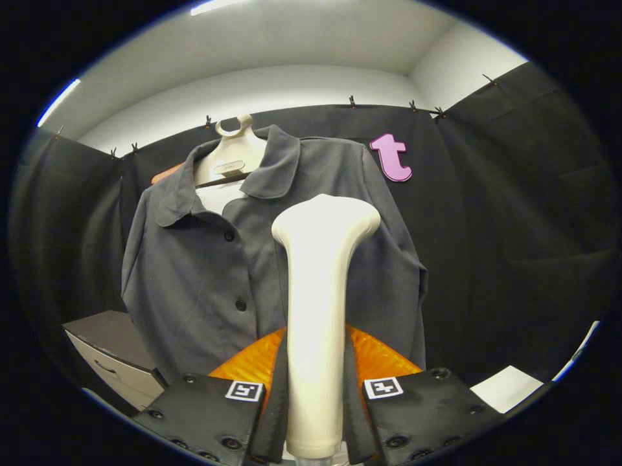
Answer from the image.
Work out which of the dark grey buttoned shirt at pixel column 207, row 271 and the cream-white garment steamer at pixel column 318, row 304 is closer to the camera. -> The cream-white garment steamer sits closer.
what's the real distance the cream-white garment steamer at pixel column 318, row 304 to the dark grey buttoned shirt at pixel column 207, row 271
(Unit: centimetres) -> Just about 18.6cm.
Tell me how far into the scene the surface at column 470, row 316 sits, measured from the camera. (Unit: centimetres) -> Estimated at 73.5cm.
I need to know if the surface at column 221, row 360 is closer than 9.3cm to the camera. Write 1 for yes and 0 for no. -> 0
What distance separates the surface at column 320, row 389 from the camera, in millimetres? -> 76mm, roughly.
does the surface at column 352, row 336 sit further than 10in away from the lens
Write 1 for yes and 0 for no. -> 0
